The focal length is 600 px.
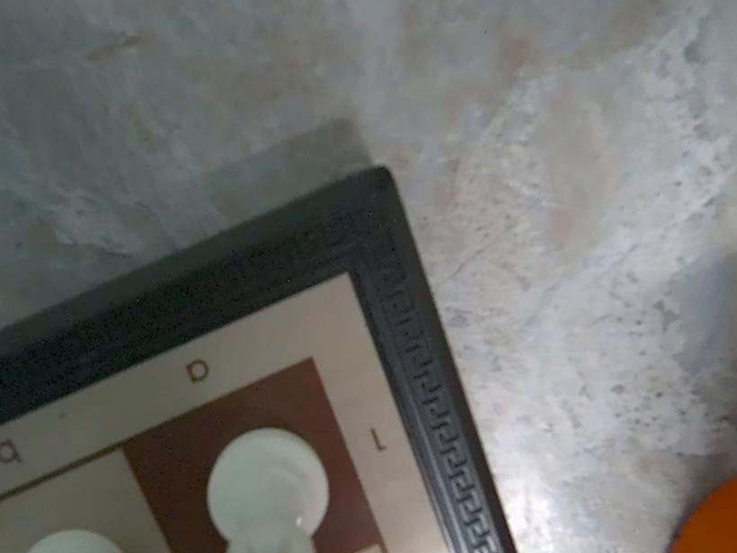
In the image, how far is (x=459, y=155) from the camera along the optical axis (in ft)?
0.350

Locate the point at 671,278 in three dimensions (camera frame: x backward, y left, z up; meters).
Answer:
(-0.116, -0.054, -0.001)

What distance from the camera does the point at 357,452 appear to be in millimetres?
94

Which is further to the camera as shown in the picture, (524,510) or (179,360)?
(524,510)

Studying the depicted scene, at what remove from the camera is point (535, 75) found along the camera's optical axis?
0.107 m

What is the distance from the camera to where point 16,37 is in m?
0.093

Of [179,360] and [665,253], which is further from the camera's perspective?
[665,253]

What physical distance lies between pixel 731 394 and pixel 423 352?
0.067m

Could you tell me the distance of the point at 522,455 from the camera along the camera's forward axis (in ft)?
0.378

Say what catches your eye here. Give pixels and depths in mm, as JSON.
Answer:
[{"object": "checkered board", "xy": [430, 375], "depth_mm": 95}, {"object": "rook", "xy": [266, 492], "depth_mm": 85}]

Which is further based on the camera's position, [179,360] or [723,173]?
[723,173]

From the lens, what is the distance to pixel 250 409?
0.091 meters

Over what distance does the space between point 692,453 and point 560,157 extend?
0.061m

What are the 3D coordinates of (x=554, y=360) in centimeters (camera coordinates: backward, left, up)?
(-11.4, -3.4, -1.5)

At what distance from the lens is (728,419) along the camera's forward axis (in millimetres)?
122

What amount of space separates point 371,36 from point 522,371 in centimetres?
6.0

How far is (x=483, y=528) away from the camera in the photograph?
0.099m

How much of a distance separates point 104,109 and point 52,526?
6.1 cm
